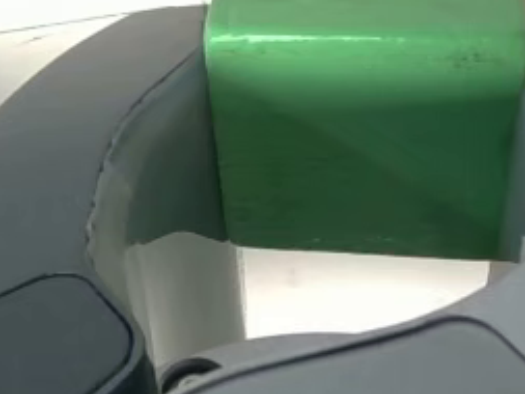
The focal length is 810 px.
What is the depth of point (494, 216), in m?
0.108
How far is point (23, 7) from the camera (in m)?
0.277
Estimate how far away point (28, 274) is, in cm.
7.5
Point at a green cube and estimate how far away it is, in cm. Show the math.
Pixel: (368, 32)
Opposite edges: (210, 82), (521, 82)
Size in pixels = 521 − 210 = 311 px
Actual size ≈ 3.8 cm
Distance = focal length × actual size / size in pixels = 810 × 3.8 / 311 = 9.9 cm
